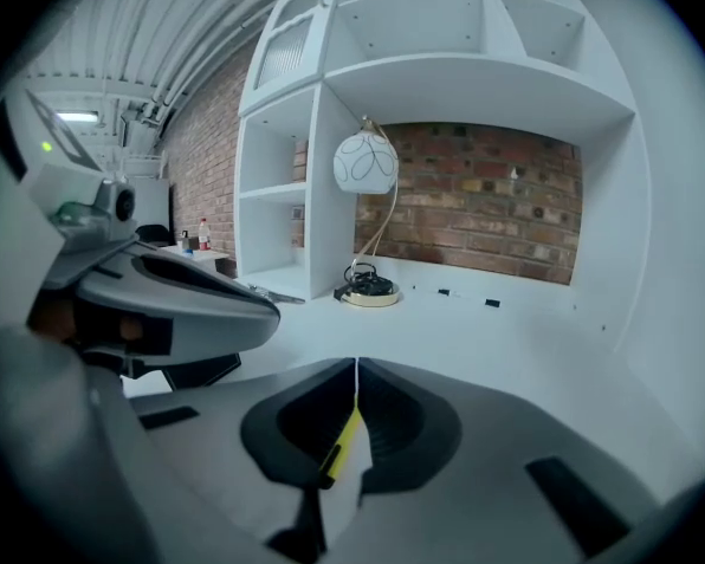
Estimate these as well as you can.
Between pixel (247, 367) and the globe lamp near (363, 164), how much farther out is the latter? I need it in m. 0.072
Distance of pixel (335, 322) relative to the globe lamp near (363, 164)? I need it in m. 0.283
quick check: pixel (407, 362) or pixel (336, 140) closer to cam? pixel (407, 362)
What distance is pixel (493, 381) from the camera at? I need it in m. 0.175
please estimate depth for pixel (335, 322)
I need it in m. 0.320
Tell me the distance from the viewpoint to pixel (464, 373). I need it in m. 0.197
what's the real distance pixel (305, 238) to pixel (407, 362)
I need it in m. 0.298
